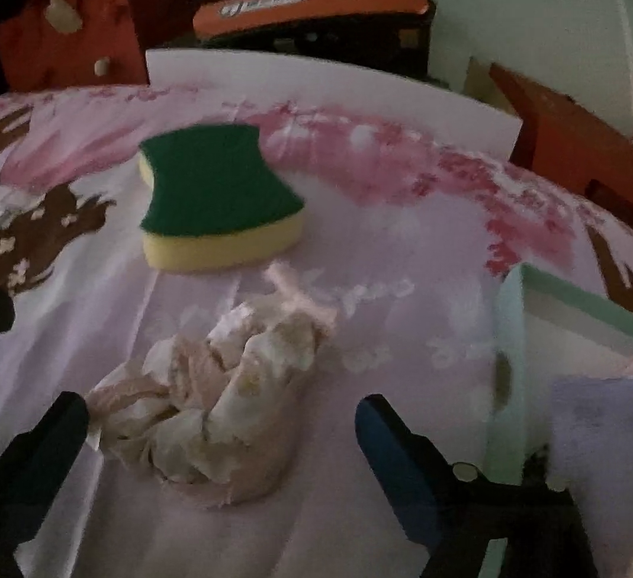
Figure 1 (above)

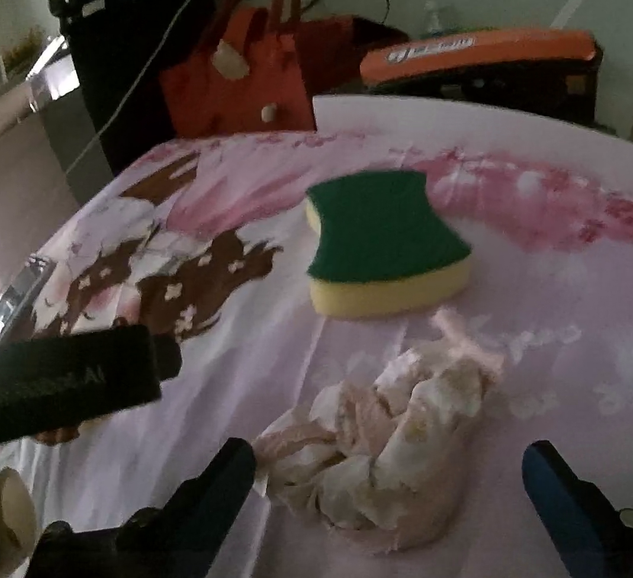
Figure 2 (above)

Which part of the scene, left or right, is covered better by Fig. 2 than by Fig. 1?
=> Left.
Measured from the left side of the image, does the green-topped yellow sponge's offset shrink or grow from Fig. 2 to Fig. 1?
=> Shrink.
